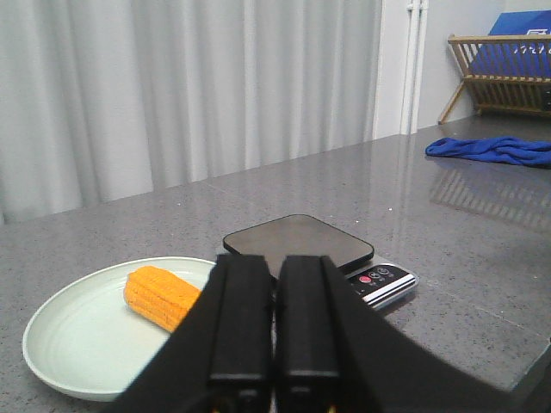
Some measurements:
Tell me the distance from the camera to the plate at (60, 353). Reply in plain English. The distance between the lens and the plate at (60, 353) is 0.367 metres.
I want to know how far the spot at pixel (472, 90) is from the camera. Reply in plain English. The picture puts the spot at pixel (472, 90) at a depth of 1.502 metres.
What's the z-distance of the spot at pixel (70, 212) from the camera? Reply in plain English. The estimated depth of the spot at pixel (70, 212) from the camera is 0.699 metres.
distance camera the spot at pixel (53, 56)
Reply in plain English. The camera's distance to the spot at pixel (53, 56) comes out to 0.641 metres.
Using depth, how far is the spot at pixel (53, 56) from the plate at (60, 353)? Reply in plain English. Going straight from the spot at pixel (53, 56) to the plate at (60, 353) covers 0.462 metres.
